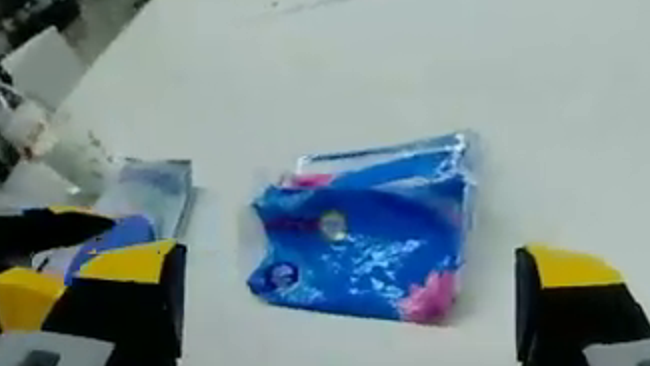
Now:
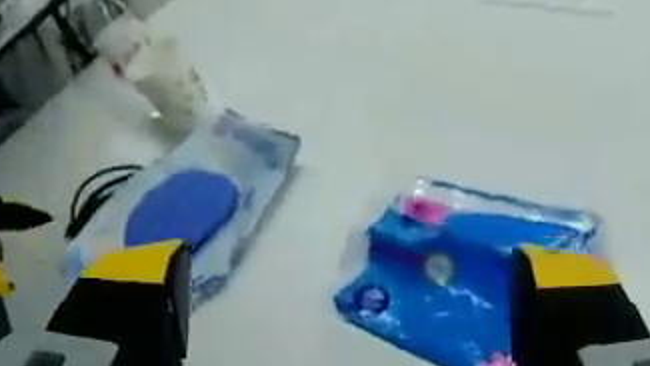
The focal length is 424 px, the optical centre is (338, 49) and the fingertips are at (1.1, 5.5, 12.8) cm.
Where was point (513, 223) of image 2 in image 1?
[392, 164]
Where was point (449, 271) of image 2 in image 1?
[341, 224]
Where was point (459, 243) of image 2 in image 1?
[338, 193]
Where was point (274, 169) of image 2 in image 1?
[175, 195]
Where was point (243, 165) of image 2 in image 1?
[148, 200]
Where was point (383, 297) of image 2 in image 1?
[291, 270]
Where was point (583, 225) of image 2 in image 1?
[457, 145]
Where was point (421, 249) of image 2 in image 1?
[307, 211]
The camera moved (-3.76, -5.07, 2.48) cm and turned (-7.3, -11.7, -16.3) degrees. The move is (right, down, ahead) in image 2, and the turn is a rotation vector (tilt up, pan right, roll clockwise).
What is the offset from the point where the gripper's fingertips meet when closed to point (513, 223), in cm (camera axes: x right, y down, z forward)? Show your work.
Same point in image 1: (392, 164)
Lens distortion: too large to triangulate
Depth by eye ~ 21.4 cm
Right of the camera ~ 10.0 cm
Down from the camera ~ 10.0 cm
From the fingertips = (right, down, depth) - fingertips = (10.0, 10.0, 21.4) - (1.1, 5.5, 12.8) = (8.9, 4.5, 8.6) cm
Between the fingers? no
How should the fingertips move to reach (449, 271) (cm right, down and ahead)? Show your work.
Same point in image 1: (341, 224)
Lens distortion: too large to triangulate
Depth by eye ~ 20.9 cm
Right of the camera ~ 6.2 cm
Down from the camera ~ 12.5 cm
From the fingertips = (right, down, depth) - fingertips = (6.2, 12.5, 20.9) - (1.1, 5.5, 12.8) = (5.1, 7.0, 8.1) cm
Between the fingers? no
